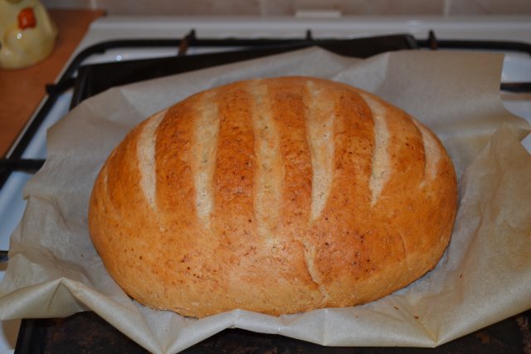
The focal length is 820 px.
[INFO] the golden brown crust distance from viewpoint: 65.4 cm
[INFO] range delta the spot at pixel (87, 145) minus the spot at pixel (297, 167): 13.0 cm
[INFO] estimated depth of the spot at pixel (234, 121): 70.8 cm
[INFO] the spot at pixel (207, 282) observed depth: 63.8 cm
